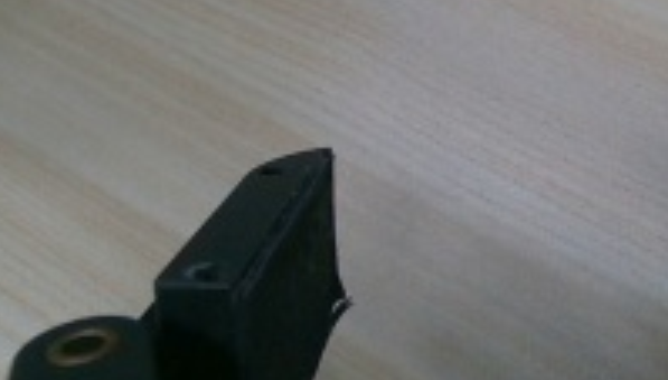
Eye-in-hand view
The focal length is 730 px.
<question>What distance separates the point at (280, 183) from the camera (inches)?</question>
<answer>3.5</answer>
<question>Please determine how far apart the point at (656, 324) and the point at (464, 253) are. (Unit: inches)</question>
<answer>1.4</answer>
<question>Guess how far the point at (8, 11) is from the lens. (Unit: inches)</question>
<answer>6.8</answer>
